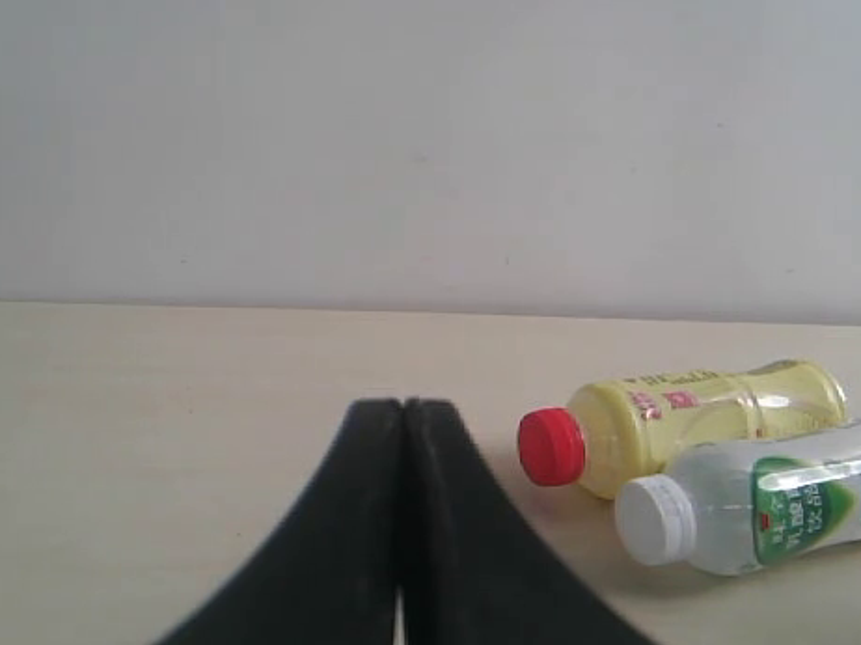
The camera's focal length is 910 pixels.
Toward which side of the picture must the green-label bottle at column 796, row 498 be pushed to come into line with the gripper?
1: right
2: left

2

From the camera's view, is the yellow bottle at column 703, row 414 to the left of my hand?
1: No
2: Yes

1

Would moving the gripper ahead by 62 centimetres carry its fingertips past the green-label bottle at column 796, row 498?
1: No
2: Yes

2

